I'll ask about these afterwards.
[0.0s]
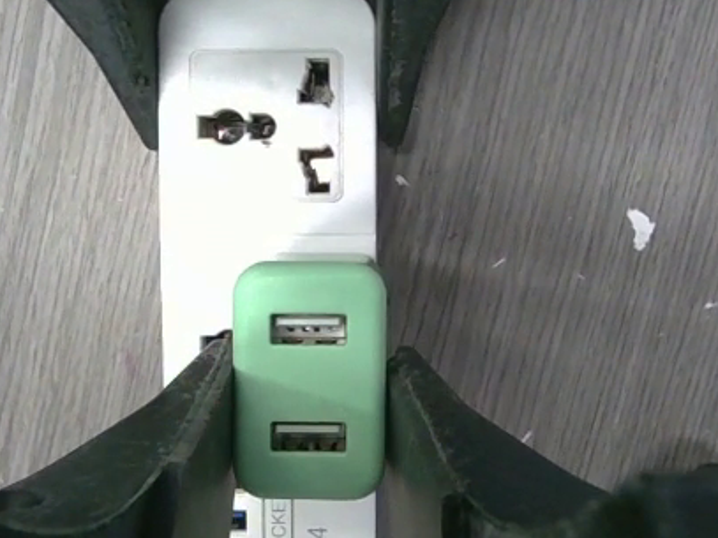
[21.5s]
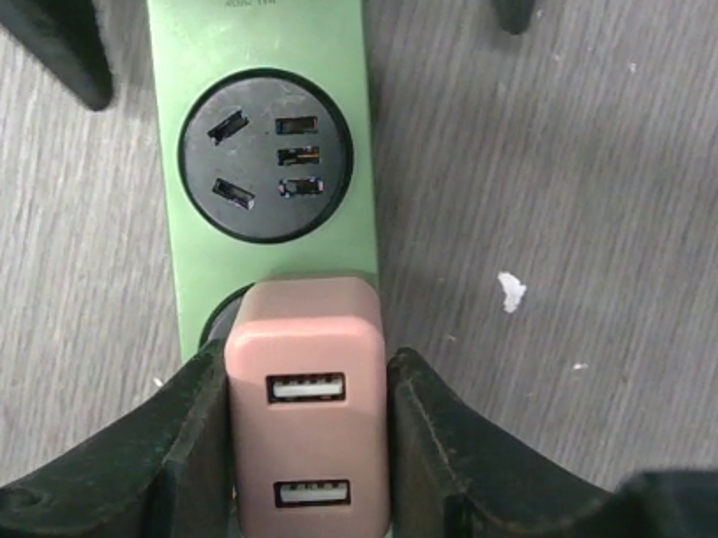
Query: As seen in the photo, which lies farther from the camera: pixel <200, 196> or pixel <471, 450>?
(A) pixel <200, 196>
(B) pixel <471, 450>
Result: (A) pixel <200, 196>
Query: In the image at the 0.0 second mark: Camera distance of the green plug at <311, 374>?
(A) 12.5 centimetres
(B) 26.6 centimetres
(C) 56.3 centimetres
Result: (A) 12.5 centimetres
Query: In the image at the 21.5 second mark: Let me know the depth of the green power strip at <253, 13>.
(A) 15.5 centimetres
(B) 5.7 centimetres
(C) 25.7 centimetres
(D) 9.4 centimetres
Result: (A) 15.5 centimetres
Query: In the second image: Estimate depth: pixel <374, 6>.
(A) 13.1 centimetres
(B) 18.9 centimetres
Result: (B) 18.9 centimetres
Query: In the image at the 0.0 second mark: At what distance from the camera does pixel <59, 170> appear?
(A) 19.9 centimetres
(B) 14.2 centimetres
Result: (A) 19.9 centimetres
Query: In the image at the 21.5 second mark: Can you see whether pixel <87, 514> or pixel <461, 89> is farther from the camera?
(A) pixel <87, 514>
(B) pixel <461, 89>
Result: (B) pixel <461, 89>
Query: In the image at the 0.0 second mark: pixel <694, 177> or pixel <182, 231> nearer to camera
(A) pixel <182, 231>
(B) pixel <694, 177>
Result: (A) pixel <182, 231>
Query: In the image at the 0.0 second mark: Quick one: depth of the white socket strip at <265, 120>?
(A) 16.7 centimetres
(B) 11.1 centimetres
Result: (A) 16.7 centimetres
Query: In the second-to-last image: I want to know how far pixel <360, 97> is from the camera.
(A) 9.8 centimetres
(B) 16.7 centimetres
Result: (B) 16.7 centimetres
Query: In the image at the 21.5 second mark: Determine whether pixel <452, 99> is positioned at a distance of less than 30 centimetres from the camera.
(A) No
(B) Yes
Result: (B) Yes
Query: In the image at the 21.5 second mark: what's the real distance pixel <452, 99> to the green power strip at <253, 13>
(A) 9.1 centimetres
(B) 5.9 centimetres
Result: (B) 5.9 centimetres
